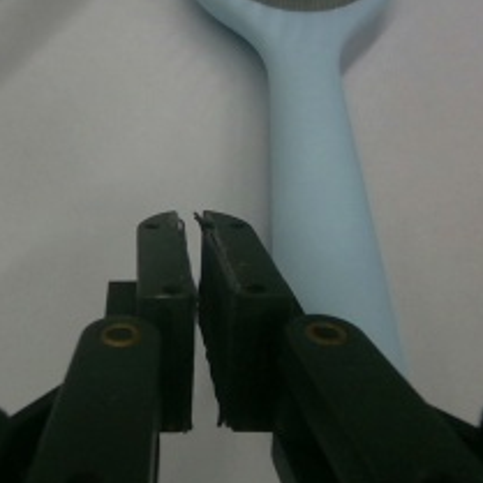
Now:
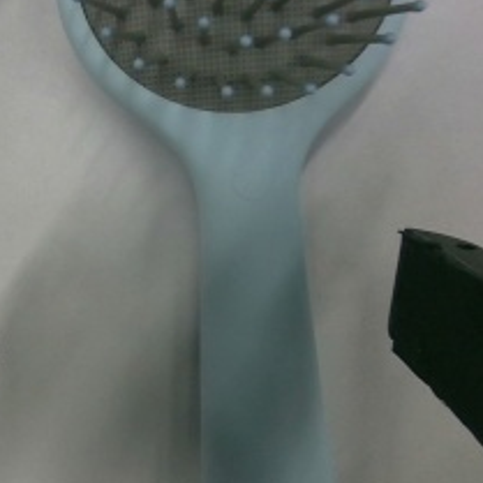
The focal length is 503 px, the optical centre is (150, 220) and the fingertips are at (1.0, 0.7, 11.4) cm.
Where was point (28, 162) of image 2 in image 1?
[134, 64]
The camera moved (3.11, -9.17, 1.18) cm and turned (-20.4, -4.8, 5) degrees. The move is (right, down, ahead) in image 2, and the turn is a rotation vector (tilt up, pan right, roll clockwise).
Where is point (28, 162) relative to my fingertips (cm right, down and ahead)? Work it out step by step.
In image 1: (134, 64)
Lens distortion: small
Corrected for the turn = (134, 64) rotated by (20.4, 4.8, -5) degrees = (152, -167)
Parallax in y = -167 - 162 = -329 px
Pixels from centre = -167 - 220 = -387 px
Depth = (focal length * move down - pixels from centre * move ahead) / parallax = (503 * (-9.17) - (-387) * 1.18) / (-329) = (-4612.51 - (-456.66)) / (-329) = -4155.85 / (-329) = 12.6 cm
Right of the camera = (x - centre x) * depth / focal length = (28 - 150) * 12.6 / 503 = -3.1 cm
Down from the camera = (y - centre y) * depth / focal length = (162 - 220) * 12.6 / 503 = -1.5 cm
Offset = (right, down, depth) - fingertips = (-3.1, -1.5, 12.6) - (1.0, 0.7, 11.4) = (-4.1, -2.2, 1.2) cm
Between the fingers? no
